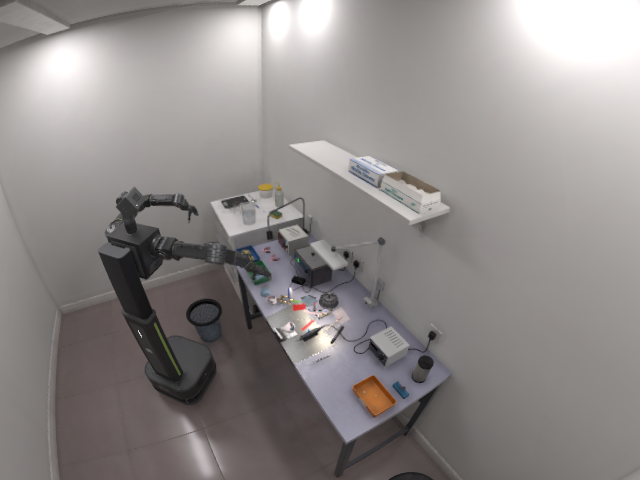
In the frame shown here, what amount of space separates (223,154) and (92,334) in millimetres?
2129

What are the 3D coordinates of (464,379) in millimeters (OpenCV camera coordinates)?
(701, 677, 1311)

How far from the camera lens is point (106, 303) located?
2.68 metres

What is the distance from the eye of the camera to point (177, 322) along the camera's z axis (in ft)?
8.50

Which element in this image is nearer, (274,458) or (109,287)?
(274,458)

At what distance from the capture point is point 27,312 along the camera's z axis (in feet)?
5.79

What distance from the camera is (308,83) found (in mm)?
1862

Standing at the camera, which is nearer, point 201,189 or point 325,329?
point 325,329

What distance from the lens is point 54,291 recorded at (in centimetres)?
233.1

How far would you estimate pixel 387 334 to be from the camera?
4.886ft

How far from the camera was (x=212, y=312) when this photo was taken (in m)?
2.53

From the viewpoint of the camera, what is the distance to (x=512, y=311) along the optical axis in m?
1.02

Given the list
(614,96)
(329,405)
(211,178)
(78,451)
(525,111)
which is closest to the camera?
(614,96)

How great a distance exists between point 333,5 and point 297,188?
138.2 cm

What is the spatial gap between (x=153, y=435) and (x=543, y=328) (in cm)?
235.6

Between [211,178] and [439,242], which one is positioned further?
[211,178]

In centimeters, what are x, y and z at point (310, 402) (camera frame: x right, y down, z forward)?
(-6.8, 116.2, 204.2)

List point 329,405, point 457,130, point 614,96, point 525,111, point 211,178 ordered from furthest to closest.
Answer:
1. point 211,178
2. point 329,405
3. point 457,130
4. point 525,111
5. point 614,96

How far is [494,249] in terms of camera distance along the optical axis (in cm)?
104.2

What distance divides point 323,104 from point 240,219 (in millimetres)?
1090

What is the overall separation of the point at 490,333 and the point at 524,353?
177 mm

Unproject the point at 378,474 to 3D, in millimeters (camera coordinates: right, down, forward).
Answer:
(370, 1485, 1581)

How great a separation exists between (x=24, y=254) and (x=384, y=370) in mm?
3074
